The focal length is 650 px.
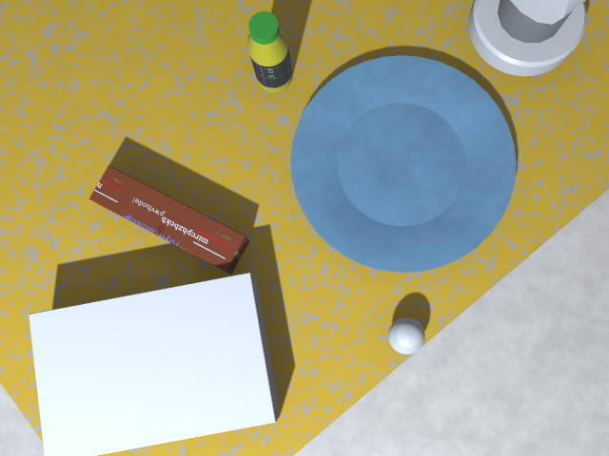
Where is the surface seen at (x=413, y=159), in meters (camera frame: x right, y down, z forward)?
(0.127, -0.080, 0.754)

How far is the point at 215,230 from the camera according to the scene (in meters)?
0.714

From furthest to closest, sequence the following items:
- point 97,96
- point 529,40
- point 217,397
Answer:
point 97,96 > point 529,40 > point 217,397

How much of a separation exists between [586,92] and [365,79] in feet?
0.855

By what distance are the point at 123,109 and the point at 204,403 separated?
36.3 centimetres

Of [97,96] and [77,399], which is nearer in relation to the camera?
[77,399]

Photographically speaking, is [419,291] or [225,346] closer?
[225,346]

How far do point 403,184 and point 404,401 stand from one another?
976mm

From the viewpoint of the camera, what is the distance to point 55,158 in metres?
0.777

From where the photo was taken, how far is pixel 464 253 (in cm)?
72.2

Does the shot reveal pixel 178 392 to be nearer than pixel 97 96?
Yes

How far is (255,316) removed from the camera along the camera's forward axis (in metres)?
0.679

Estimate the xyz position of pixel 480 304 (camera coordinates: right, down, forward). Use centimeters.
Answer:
(44.0, 19.2, 162.2)

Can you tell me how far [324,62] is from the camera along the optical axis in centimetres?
78.2

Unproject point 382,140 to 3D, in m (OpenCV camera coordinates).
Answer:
(0.091, -0.103, 0.759)

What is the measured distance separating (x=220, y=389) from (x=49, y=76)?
438mm

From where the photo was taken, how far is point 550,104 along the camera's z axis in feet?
2.501

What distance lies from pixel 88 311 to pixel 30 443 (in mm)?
1122

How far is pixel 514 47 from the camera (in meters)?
0.739

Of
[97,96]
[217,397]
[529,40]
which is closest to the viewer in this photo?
[217,397]

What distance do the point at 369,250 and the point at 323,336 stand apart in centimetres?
11.1

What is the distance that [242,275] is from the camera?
68.7 centimetres

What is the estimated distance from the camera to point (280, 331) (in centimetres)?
73.2
